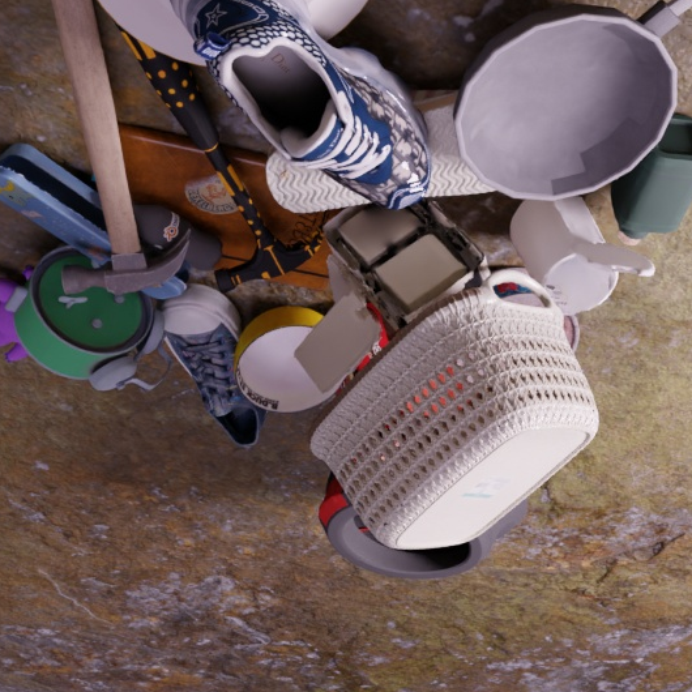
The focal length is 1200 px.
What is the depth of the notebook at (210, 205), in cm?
112.9
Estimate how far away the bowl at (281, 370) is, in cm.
124.3
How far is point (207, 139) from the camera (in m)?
1.001
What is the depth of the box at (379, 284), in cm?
107.2
